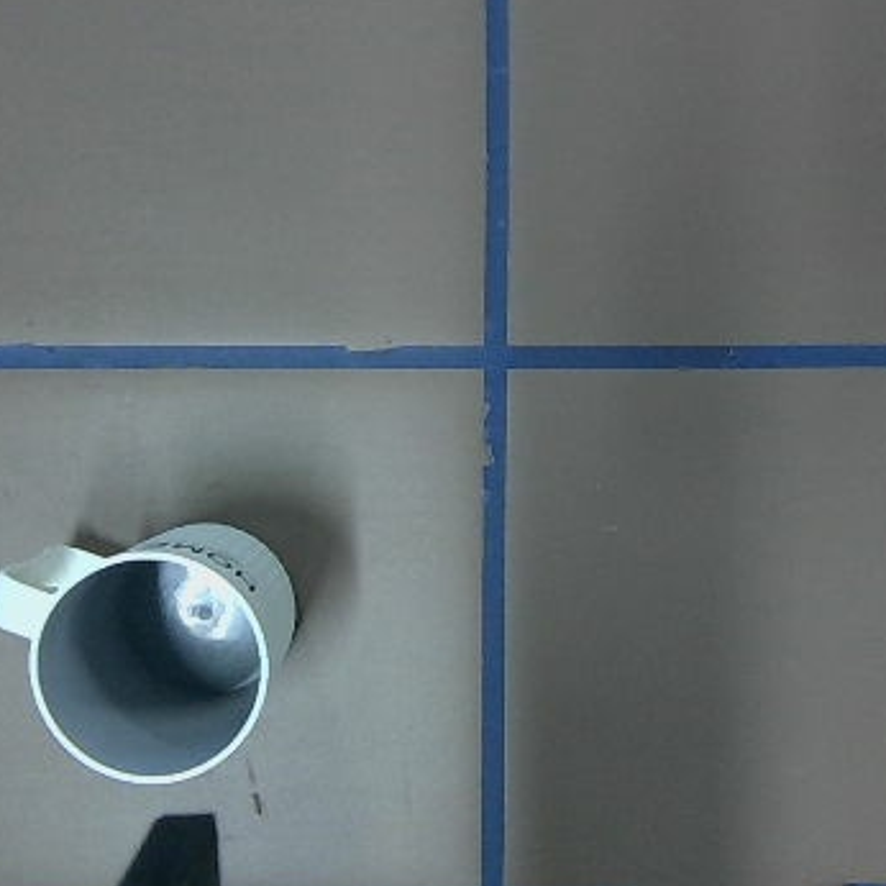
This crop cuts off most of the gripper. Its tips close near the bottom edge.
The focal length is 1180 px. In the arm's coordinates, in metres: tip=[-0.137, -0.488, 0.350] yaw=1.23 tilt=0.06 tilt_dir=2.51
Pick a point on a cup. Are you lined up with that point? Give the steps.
Cup: at (157, 638)
Spot straight below the gripper: (495, 515)
Error right in the image ≈ -0.148 m
Error up in the image ≈ -0.052 m
Image right, in the arm's axes = (cos(yaw), sin(yaw)) = (cos(1.23), sin(1.23)) = (0.334, 0.942)
Image up, in the arm's axes = (-sin(yaw), cos(yaw)) = (-0.942, 0.334)
Move = error right * image right + error up * image up = -0.148 * (0.334, 0.942) + (-0.052) * (-0.942, 0.334) = (0.000, -0.157) m
Goal = tip + move = (-0.137, -0.488) + (0.000, -0.157) = (-0.137, -0.645) m
Distance to move = sqrt(0.000^2 + (-0.157)^2) = 0.157 m
Lined up (within 0.02 m)? 0.157 >= 0.02, so no
